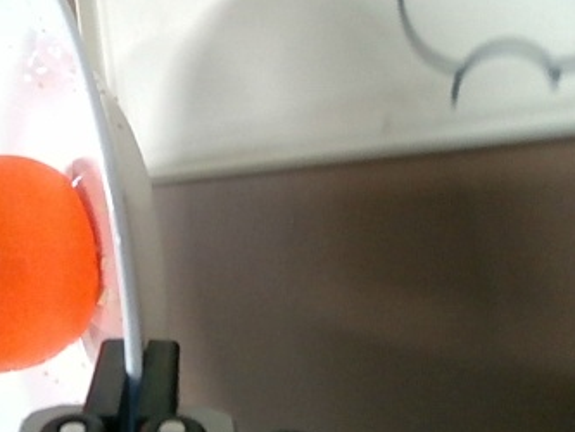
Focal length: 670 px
As seen in the photo, which lies farther from the camera: the spot at pixel [240, 125] or the spot at pixel [44, 26]? The spot at pixel [240, 125]
What is the depth value of the spot at pixel [237, 4], in centimetres? Roughly 26.9 cm
The spot at pixel [235, 171] is less than 10 cm from camera, true? No
In terms of depth, which comes first from the camera: the spot at pixel [166, 375] or the spot at pixel [230, 128]? The spot at pixel [166, 375]
Does the spot at pixel [251, 45] fall at a range of less than 60 cm from the camera? Yes
If you measured straight from the spot at pixel [166, 375] to the spot at pixel [240, 125] with a ruler, what would you get, in centimetres? Roughly 15.5 cm
